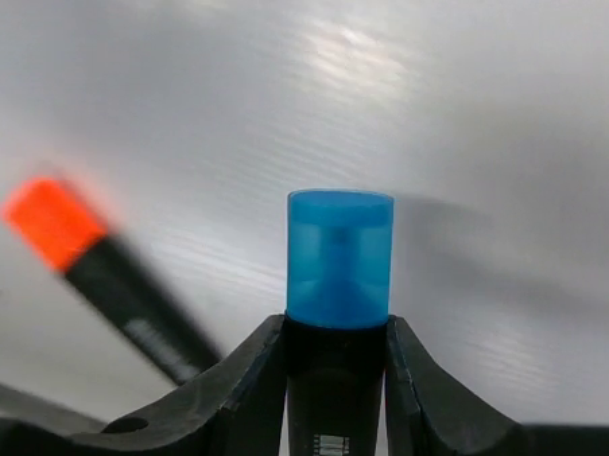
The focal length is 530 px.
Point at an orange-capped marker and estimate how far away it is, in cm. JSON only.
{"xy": [43, 211], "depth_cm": 20.8}
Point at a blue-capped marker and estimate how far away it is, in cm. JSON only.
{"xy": [340, 229], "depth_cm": 12.7}
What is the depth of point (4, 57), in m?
0.21
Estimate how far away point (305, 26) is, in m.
0.19
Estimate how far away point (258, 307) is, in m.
0.22
